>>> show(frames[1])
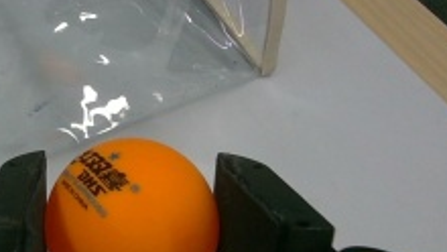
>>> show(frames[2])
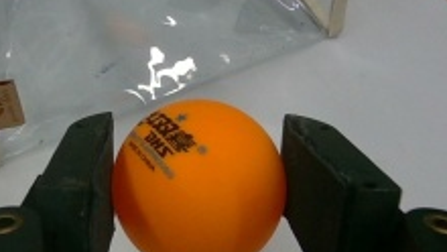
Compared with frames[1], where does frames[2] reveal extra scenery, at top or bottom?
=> bottom
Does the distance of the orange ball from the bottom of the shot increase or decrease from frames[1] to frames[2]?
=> increase
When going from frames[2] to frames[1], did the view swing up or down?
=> up
